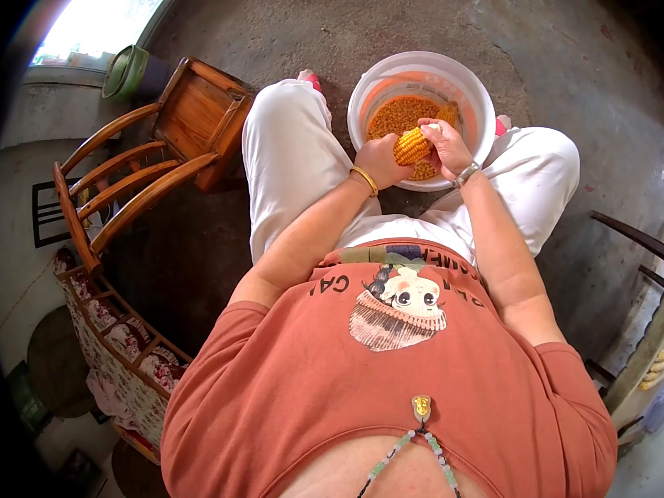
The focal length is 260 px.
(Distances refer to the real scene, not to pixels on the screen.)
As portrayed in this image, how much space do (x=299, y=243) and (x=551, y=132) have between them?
1.584 feet

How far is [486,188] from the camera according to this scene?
0.33 m

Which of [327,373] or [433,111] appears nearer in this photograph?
[327,373]

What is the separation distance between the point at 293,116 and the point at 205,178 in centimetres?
36.2

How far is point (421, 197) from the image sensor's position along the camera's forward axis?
0.84m

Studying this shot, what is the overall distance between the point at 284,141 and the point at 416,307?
0.30m

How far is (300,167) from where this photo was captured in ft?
1.24

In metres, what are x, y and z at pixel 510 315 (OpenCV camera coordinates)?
(0.246, 0.094, 0.284)

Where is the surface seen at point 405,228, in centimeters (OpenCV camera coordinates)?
(11.1, -3.1, 37.5)

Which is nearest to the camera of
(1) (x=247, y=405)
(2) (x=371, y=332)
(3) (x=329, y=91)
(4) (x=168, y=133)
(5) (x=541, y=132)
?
(1) (x=247, y=405)

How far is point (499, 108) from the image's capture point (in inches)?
26.22

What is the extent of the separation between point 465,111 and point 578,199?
0.72 m

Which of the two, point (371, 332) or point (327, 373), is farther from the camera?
point (371, 332)

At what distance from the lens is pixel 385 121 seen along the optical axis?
69.3 centimetres

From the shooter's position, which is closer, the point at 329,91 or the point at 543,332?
the point at 543,332

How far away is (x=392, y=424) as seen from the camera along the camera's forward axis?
0.482ft

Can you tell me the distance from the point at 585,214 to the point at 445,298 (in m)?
1.10

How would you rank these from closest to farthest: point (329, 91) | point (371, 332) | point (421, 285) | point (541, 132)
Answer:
1. point (371, 332)
2. point (421, 285)
3. point (541, 132)
4. point (329, 91)

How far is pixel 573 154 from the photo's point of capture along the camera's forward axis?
26.7cm

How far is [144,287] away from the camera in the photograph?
123.7 cm

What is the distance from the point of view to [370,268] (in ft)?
0.95

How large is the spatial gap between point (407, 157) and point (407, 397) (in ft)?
1.18

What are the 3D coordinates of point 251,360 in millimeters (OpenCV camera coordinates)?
(-75, 98, 205)
